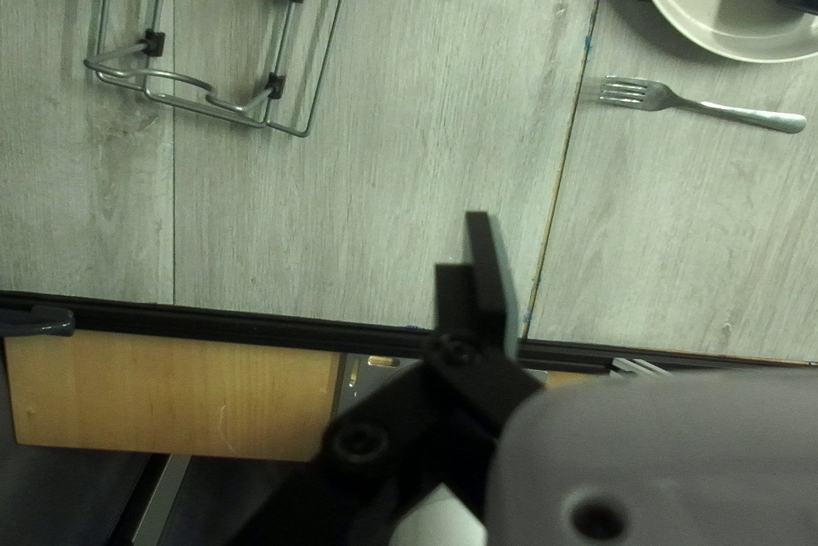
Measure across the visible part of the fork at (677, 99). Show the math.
Actual size: about 17.2 cm
Opposite edges: (601, 87), (805, 121)
Size in pixels = sqrt((805 - 601)^2 + (121 - 87)^2) = 207 px
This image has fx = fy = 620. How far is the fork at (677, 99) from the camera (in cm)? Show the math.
Distance = focal length * actual size / size in pixels = 620 * 17.2 / 207 = 51.5 cm
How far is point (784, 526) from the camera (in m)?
0.063
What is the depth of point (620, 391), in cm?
7.9
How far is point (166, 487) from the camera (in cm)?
77.3
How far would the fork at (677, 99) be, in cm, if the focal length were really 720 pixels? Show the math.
Distance = focal length * actual size / size in pixels = 720 * 17.2 / 207 = 59.8 cm
